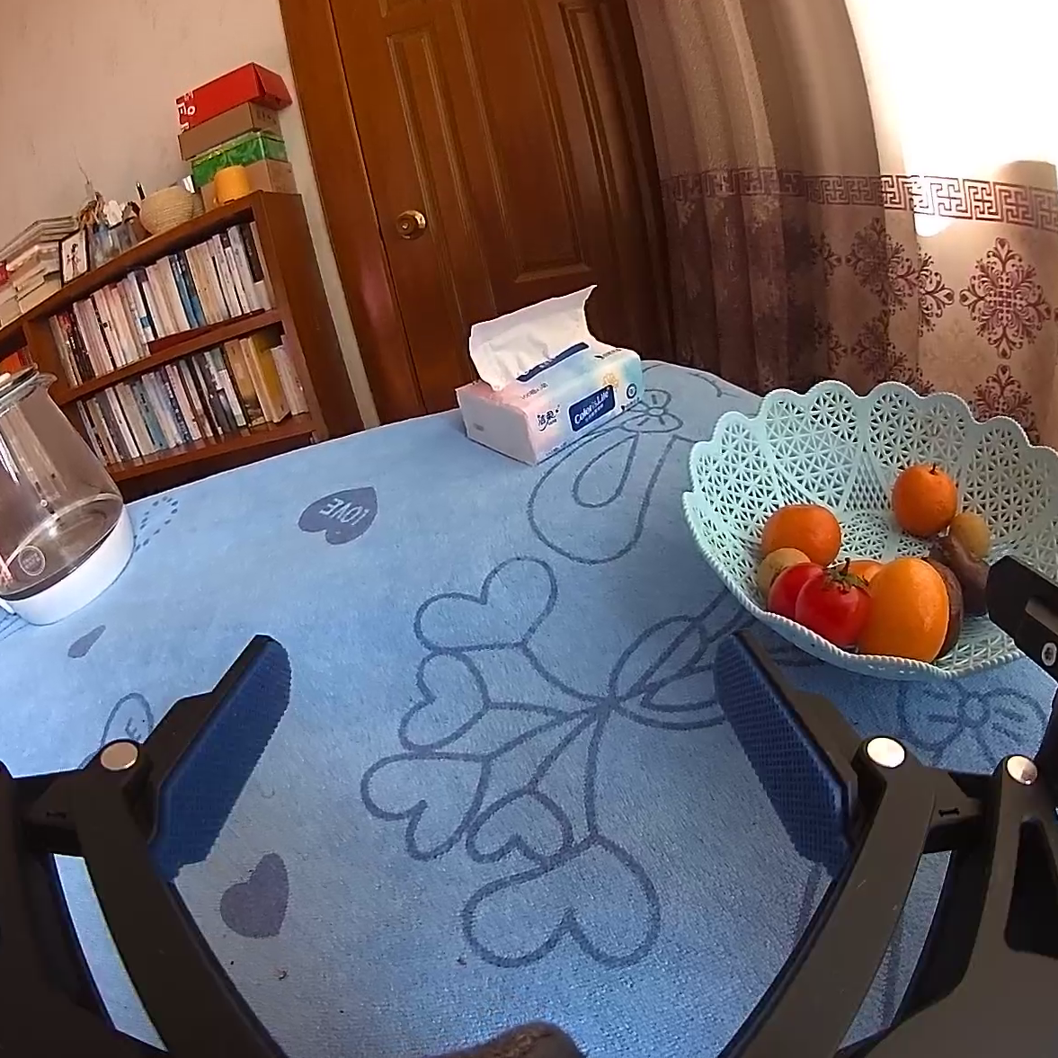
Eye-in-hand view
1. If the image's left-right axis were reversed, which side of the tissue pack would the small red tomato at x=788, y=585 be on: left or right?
left
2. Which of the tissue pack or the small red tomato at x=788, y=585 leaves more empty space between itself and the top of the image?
the small red tomato
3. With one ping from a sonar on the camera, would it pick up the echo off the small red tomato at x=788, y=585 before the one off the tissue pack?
yes
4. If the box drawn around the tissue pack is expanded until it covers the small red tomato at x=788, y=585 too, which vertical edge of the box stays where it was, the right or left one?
left
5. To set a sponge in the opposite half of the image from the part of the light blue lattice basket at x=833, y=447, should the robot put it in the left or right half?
left
